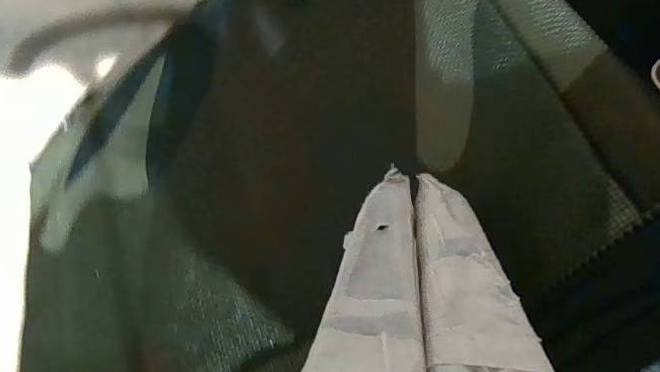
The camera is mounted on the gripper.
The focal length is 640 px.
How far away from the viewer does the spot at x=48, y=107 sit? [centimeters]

25.3 cm.

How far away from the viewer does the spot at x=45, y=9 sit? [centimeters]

22.9 cm.

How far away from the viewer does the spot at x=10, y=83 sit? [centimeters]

24.2 cm.

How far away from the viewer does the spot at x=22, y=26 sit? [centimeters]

23.1 cm.

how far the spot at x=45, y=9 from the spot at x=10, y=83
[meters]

0.033 m.

